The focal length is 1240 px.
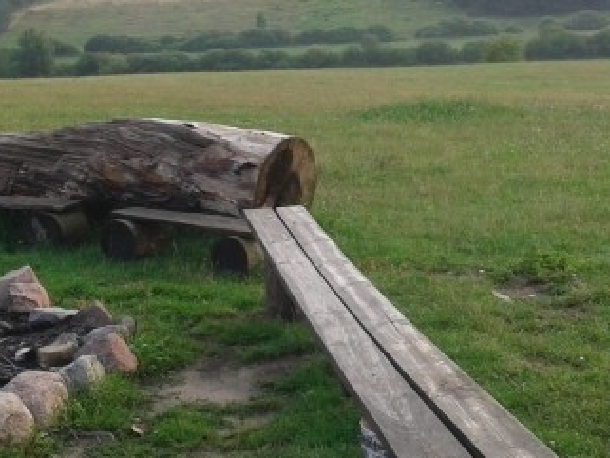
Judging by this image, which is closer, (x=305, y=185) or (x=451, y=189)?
(x=305, y=185)

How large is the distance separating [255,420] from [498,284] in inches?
130

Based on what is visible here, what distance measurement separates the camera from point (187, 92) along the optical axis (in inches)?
1391

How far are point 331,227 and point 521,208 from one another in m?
2.14

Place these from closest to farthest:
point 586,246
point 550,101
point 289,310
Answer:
point 289,310, point 586,246, point 550,101

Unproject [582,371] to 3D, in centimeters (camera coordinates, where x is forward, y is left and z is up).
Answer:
(667, -148, -76)

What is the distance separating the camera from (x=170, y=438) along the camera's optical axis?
19.4 feet

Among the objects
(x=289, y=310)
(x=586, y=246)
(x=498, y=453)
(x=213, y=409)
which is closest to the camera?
(x=498, y=453)

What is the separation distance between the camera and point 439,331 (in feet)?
24.6

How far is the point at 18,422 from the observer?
565 centimetres

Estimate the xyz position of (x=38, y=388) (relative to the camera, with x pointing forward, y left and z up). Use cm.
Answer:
(606, 130, -78)

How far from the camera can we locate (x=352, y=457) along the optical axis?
5.40m

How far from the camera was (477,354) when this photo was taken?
6.95 meters

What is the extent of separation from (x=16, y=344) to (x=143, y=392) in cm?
106

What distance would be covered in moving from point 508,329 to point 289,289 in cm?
170

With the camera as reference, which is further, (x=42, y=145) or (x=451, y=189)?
(x=451, y=189)

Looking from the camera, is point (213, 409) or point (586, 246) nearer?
point (213, 409)

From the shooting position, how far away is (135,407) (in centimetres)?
637

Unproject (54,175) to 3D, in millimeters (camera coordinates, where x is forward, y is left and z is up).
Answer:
(10777, 2203, 467)

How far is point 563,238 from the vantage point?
1052cm

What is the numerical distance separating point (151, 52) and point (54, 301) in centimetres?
7200

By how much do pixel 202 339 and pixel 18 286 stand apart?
1.33 m

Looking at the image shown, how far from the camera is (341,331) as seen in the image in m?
5.68
